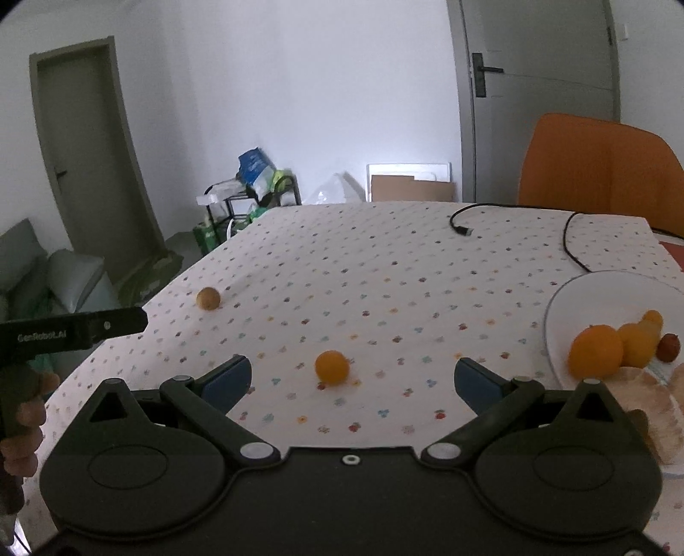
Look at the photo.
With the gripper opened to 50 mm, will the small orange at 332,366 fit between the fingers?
Yes.
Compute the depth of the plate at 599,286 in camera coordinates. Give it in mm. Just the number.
219
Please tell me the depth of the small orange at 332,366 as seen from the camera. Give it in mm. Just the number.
221
